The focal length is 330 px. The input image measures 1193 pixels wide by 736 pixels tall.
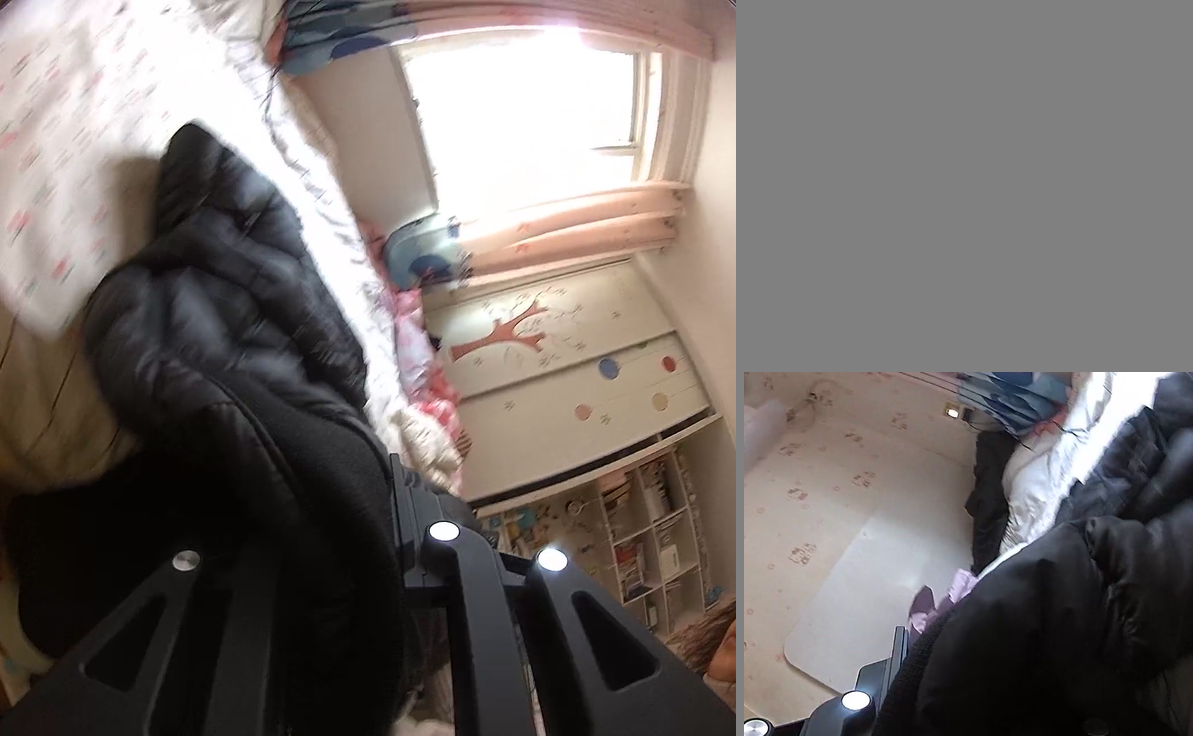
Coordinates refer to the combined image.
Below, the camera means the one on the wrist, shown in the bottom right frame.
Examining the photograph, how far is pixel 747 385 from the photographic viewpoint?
1.688 meters

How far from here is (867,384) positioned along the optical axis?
1.548 meters

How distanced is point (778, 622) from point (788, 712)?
362 mm

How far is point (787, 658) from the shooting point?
104.4cm

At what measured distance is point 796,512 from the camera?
138.9 centimetres

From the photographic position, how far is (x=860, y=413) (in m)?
1.706

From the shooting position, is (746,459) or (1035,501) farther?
(746,459)

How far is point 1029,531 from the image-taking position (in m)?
1.134

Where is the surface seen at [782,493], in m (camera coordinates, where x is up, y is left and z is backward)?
(0.305, 0.917, -1.425)

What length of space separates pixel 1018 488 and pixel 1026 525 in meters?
0.151

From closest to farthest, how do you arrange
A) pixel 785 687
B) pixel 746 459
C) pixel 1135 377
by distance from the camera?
1. pixel 1135 377
2. pixel 785 687
3. pixel 746 459

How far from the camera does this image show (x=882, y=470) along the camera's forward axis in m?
1.635

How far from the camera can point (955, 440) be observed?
1676 millimetres

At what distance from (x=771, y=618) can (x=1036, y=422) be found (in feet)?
4.364

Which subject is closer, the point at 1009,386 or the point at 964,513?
the point at 1009,386

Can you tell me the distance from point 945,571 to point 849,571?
0.408m

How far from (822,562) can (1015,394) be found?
1059 mm

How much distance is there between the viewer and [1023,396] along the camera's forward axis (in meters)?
1.174

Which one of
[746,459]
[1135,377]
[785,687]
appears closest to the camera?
[1135,377]

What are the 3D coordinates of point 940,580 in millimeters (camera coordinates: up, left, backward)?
(-111, 115, -1365)

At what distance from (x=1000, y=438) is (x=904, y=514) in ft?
1.870

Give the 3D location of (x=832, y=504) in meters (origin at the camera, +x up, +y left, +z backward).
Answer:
(0.242, 0.644, -1.460)
